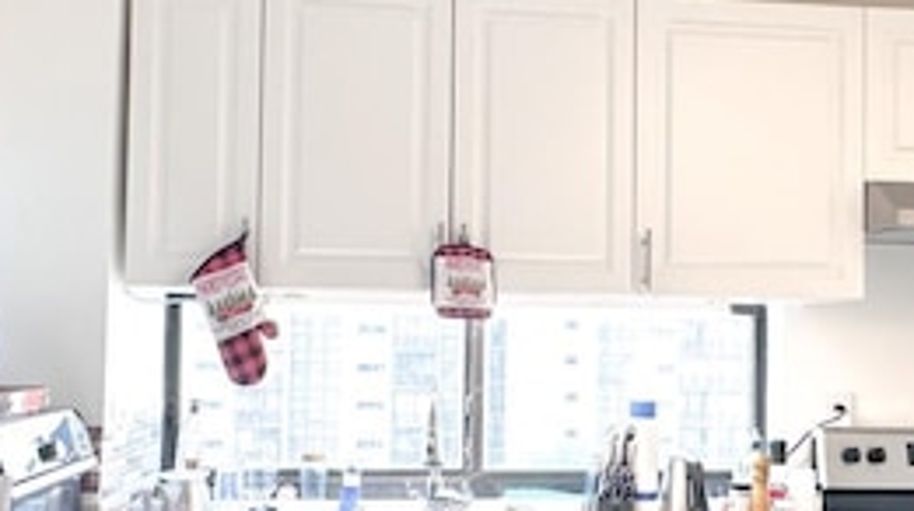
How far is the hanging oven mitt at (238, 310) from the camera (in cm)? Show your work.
Endpoints: (217, 248), (259, 384)
Real span ≈ 32.7 cm
Span in the image = √((259 − 217)² + (384 − 248)²) = 142 px
Focal length ≈ 930 px
Distance from the camera = focal length × real span / span in the image = 930 × 32.7 / 142 = 214.2 cm
